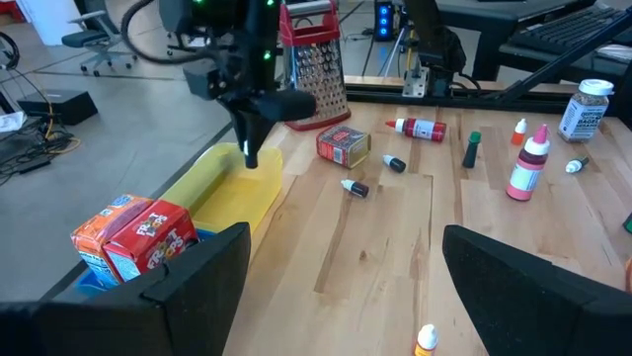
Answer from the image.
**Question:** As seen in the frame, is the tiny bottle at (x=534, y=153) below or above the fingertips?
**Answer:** Above.

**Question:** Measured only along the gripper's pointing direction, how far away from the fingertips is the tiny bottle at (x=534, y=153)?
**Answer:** 28.1 centimetres.

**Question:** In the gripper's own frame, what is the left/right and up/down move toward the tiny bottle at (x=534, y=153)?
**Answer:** 25.4 centimetres to the right / 4.4 centimetres down.

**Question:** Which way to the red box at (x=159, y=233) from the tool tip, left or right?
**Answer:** Left.

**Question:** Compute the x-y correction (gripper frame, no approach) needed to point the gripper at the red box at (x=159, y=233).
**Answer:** 16.4 centimetres to the left / 9.6 centimetres down.

